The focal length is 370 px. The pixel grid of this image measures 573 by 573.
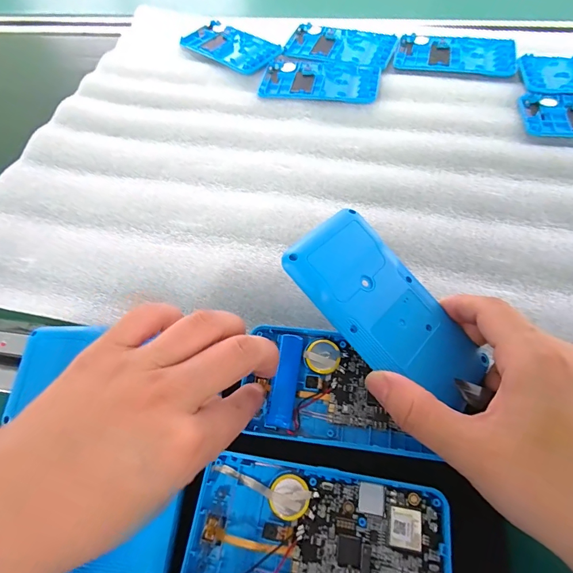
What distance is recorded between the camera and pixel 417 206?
0.959 feet

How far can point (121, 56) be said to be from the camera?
0.416 m

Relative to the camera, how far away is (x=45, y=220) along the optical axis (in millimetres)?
306

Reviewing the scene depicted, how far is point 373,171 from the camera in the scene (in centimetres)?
31.1

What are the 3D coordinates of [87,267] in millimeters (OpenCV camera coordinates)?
(-151, -14, 281)

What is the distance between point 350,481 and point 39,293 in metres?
0.251

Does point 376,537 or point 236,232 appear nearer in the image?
point 376,537

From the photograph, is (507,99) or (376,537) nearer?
(376,537)

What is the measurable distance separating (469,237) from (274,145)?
7.28 inches

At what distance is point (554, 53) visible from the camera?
369 mm

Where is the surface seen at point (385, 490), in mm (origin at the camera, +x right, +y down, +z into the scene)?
(50, 103, 187)

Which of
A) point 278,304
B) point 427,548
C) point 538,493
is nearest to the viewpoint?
point 538,493

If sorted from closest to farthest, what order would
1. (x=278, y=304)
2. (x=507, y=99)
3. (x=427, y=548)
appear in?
(x=427, y=548)
(x=278, y=304)
(x=507, y=99)

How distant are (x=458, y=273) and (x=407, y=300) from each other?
0.271ft

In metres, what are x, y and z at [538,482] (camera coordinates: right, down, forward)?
(0.090, 0.070, 0.132)

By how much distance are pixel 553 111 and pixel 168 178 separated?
0.350 meters

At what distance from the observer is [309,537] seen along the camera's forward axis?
17.8cm

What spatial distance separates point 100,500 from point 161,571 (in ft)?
0.244

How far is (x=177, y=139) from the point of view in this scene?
1.152ft

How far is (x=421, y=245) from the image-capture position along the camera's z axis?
271mm

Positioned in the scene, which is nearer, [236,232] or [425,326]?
[425,326]

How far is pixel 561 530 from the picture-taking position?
127 millimetres

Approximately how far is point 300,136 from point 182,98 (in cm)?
14.1
